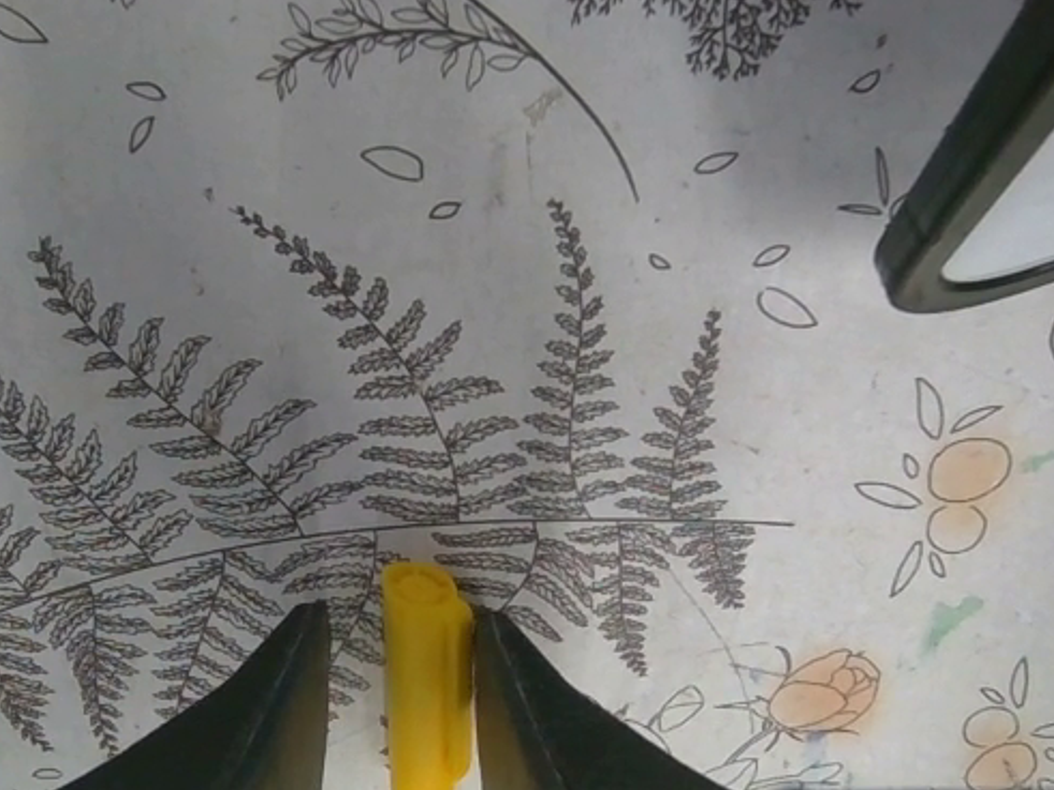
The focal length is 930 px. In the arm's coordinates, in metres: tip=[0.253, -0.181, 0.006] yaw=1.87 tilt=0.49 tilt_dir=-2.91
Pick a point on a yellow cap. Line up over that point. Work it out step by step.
Yellow cap: at (428, 707)
Going straight down, the gripper lands at: (405, 627)
Offset right in the image ≈ 0.004 m
Offset up in the image ≈ -0.011 m
Image right, in the arm's axes = (cos(yaw), sin(yaw)) = (cos(1.87), sin(1.87)) = (-0.295, 0.956)
Image up, in the arm's axes = (-sin(yaw), cos(yaw)) = (-0.956, -0.295)
Move = offset right × image right + offset up × image up = 0.004 × (-0.295, 0.956) + (-0.011) × (-0.956, -0.295) = (0.009, 0.007) m
Goal = tip + move = (0.253, -0.181) + (0.009, 0.007) = (0.262, -0.174) m
Length of the move = √(0.009² + 0.007²) = 0.011 m
Lined up to begin with (within 0.02 m)? 0.011 < 0.02, so yes
